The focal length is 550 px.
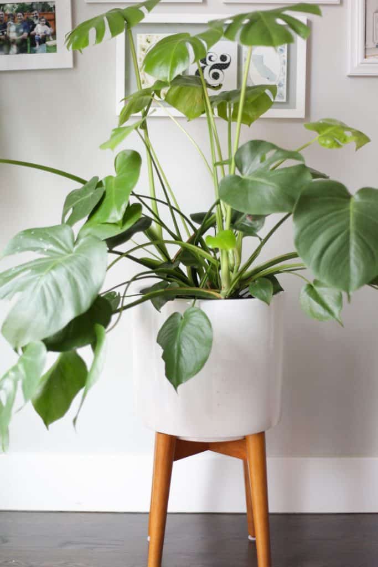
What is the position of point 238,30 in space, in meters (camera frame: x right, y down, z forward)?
(0.08, -0.38, 0.83)

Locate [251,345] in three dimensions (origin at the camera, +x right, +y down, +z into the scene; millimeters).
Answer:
(117, 115, 1025)

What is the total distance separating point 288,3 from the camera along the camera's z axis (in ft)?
4.66

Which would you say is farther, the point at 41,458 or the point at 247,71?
the point at 41,458

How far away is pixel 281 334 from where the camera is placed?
1110mm

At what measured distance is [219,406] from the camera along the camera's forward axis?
3.39 feet

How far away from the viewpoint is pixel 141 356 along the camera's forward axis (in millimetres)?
1085

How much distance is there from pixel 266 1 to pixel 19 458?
1369 mm

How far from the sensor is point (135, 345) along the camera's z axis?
3.66 ft

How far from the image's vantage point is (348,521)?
1424 mm

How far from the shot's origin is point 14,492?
1.49 meters

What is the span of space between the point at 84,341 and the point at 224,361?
0.99 ft

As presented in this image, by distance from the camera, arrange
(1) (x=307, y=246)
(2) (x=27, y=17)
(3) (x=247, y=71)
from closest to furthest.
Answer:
1. (1) (x=307, y=246)
2. (3) (x=247, y=71)
3. (2) (x=27, y=17)

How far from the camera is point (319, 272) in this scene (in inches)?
28.9

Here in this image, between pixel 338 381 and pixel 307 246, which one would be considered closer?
pixel 307 246

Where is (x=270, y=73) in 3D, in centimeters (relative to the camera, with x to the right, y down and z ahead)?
(21, -54, 142)

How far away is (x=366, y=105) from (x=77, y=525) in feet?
4.31

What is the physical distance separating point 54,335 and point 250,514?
764 mm

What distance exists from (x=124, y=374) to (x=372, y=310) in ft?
2.26

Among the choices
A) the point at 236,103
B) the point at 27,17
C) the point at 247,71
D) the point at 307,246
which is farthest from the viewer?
the point at 27,17

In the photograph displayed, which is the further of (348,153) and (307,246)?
(348,153)

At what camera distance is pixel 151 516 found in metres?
1.16

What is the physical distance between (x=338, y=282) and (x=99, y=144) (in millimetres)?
925
